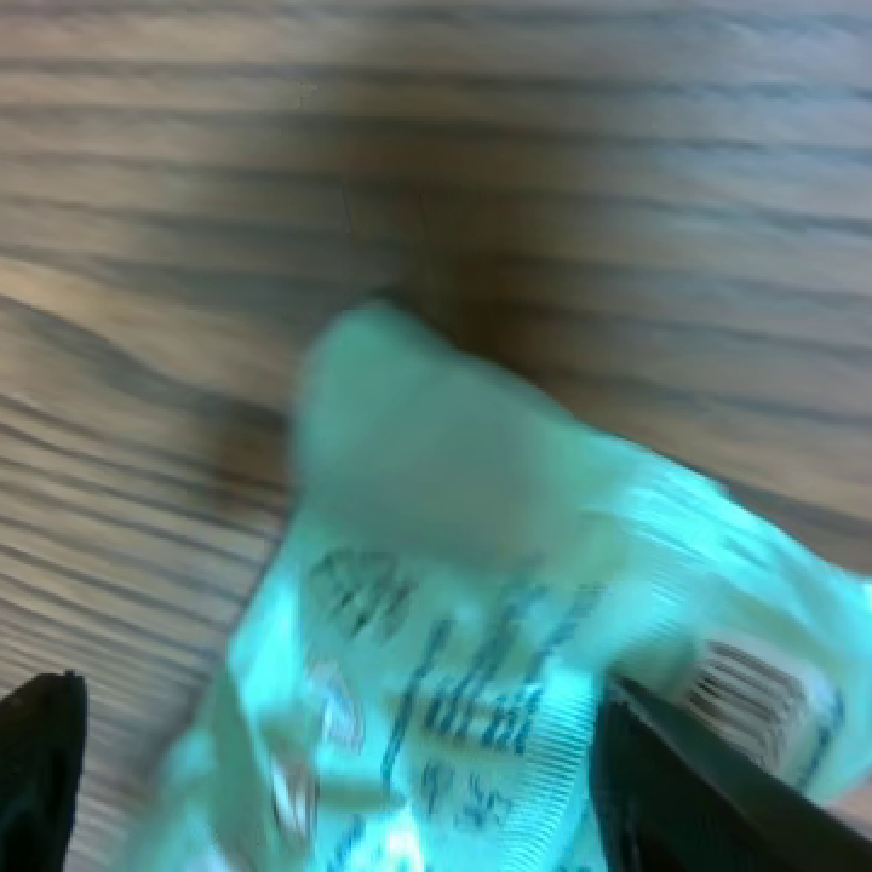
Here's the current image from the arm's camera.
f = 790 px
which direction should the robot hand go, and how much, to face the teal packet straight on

Adjust 0.9 in to the right and 0.5 in up.

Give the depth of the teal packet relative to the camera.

Somewhere near 4.0 in.

